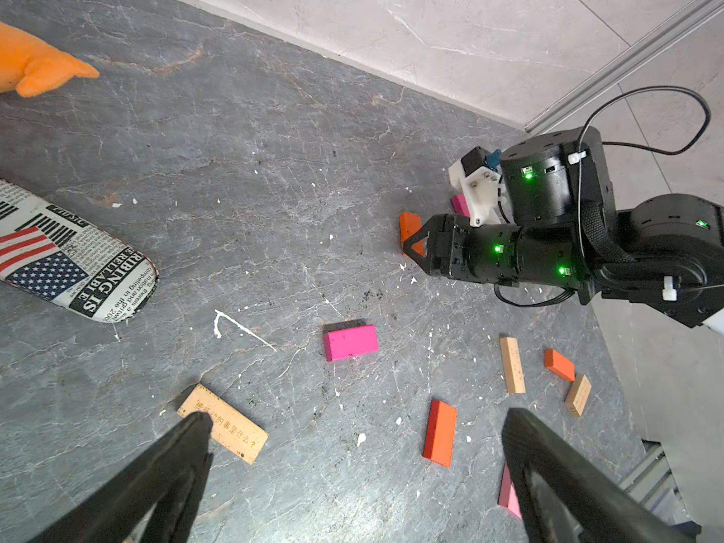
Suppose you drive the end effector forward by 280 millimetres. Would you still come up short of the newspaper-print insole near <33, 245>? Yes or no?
No
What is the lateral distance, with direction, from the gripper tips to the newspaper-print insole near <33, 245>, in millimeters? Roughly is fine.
Left by 232 millimetres
